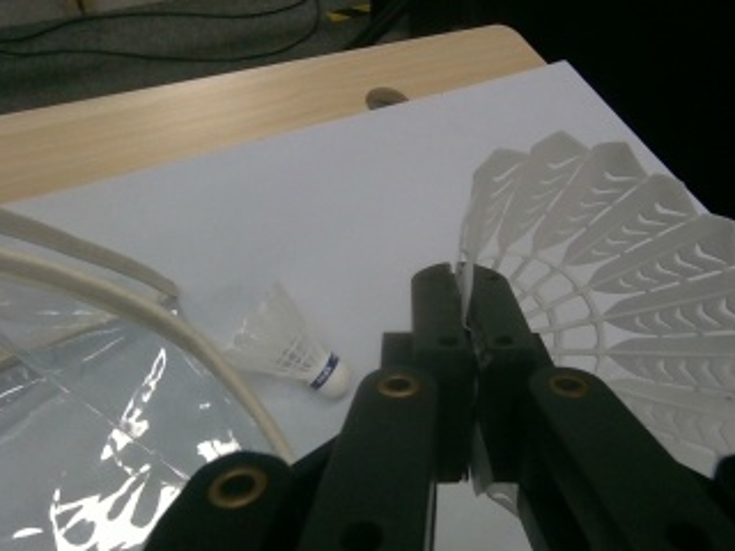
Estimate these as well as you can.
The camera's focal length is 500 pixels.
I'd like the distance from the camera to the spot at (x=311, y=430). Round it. 32 cm.
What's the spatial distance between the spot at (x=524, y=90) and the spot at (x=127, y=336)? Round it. 47 cm.
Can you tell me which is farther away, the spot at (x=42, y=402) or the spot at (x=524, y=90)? The spot at (x=524, y=90).
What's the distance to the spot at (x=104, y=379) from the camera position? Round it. 31 cm.
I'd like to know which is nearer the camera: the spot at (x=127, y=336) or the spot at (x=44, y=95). The spot at (x=127, y=336).
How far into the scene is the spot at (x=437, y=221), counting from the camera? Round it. 43 cm.
